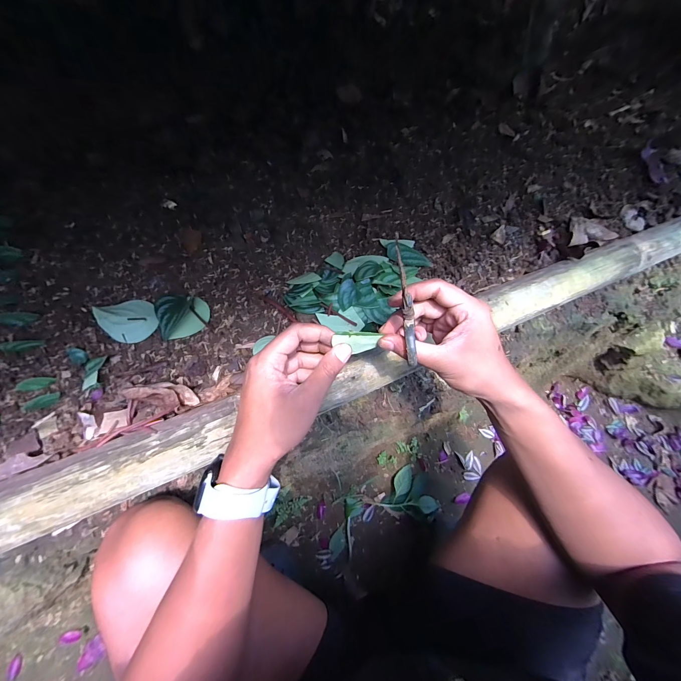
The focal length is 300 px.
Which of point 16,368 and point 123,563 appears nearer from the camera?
point 123,563

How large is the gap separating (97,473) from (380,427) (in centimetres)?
38.6

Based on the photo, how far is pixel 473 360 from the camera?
277 mm

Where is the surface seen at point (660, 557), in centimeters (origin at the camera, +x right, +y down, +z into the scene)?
(29.5, 20.1, 27.9)

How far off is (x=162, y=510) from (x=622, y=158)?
3.259 ft

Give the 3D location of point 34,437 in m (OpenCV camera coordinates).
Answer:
(-0.352, 0.111, 0.348)

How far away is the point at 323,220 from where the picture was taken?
51.7 cm

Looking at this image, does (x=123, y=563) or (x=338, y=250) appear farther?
(x=338, y=250)

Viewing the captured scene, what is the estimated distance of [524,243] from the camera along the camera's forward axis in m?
0.508

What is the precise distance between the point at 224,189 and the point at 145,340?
296 mm

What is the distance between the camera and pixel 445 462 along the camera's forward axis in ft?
2.369

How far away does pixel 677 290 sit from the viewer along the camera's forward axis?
65.4cm

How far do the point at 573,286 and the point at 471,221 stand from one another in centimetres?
19.4

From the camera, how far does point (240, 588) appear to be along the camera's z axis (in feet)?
0.842

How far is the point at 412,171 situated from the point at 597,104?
582mm

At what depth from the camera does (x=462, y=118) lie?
0.661 metres

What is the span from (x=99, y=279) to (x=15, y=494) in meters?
0.287

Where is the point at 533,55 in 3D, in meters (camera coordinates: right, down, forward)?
(0.442, -0.652, 0.694)

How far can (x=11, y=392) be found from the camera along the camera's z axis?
372 millimetres

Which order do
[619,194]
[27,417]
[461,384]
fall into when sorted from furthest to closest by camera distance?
[619,194] → [27,417] → [461,384]

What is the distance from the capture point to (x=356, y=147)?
0.593 metres

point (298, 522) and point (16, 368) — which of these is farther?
point (298, 522)

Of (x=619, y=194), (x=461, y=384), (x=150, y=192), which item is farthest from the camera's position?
(x=619, y=194)
